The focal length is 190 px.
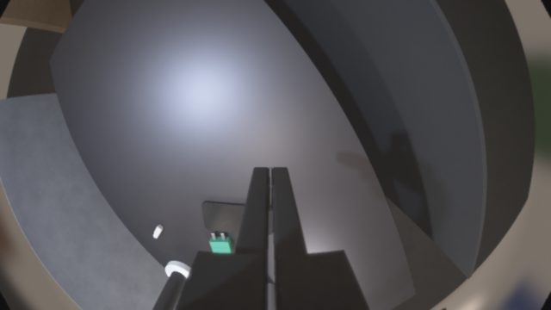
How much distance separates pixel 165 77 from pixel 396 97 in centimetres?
59.2

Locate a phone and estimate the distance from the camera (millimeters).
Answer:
(226, 216), 367 millimeters

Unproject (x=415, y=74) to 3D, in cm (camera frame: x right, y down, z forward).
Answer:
(32.3, -18.6, 33.1)

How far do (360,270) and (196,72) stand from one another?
2.020 ft

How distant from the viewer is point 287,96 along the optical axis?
0.317m

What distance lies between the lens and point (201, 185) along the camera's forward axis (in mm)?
358

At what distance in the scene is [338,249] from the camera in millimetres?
401

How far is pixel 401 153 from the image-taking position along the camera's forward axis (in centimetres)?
63.5

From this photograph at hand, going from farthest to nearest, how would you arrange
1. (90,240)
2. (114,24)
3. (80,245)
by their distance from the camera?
(90,240) > (80,245) > (114,24)

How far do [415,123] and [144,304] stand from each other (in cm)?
103.9

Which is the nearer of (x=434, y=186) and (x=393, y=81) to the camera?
(x=393, y=81)

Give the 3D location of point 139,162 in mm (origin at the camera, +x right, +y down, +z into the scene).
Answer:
(-301, 16, 347)

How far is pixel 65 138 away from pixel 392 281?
129.6cm

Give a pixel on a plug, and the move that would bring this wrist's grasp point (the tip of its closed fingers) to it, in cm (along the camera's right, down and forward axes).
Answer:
(220, 244), offset (-11.5, 17.7, 24.1)

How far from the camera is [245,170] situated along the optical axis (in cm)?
35.0

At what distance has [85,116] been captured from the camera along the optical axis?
316 mm

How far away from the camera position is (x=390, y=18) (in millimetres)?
281

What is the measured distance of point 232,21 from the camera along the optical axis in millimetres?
280

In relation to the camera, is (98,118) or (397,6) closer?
(397,6)
